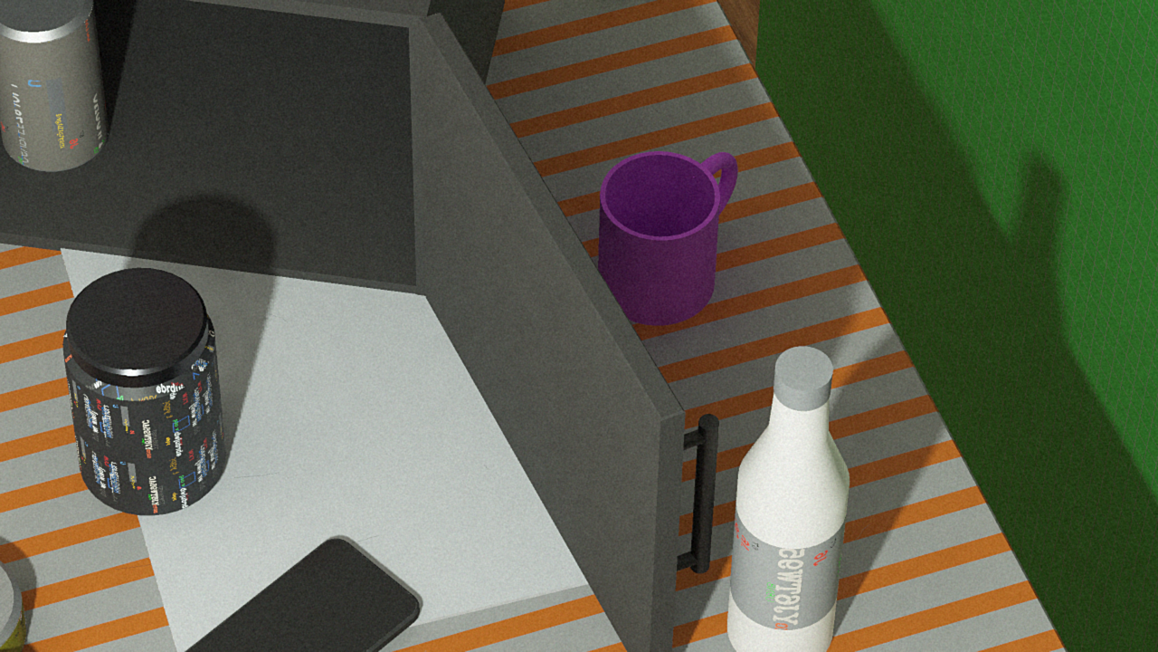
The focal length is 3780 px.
nearer the camera? the bottle at x=790, y=518 or the mug at x=662, y=233 the bottle
I'd like the distance from the camera to the jar at x=144, y=391. Use m. Round it. 2.1 metres
the depth at the spot at x=30, y=292 in m? Round it. 2.3 metres
Is the spot at x=778, y=155 less than 4 metres out from the lens? Yes or no? yes
At what distance from the camera does the spot at x=139, y=225 appear in m? Round it. 2.3 metres
Where along the depth axis is the spot at x=232, y=451, counting from the camera in m? Round it. 2.2 metres
How far does the camera sit from the spot at x=702, y=251 in m? Round it. 2.2 metres
